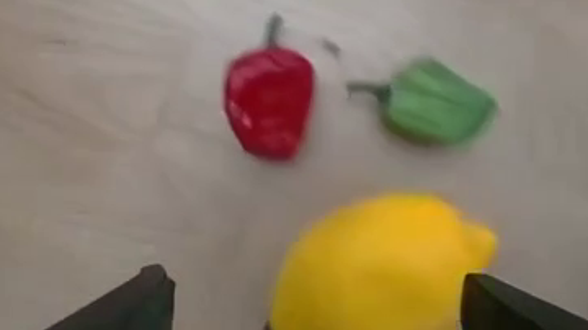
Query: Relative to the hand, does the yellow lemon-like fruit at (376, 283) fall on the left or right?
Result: It's right for the yellow lemon-like fruit at (376, 283).
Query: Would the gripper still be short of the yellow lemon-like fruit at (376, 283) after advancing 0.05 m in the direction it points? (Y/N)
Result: N
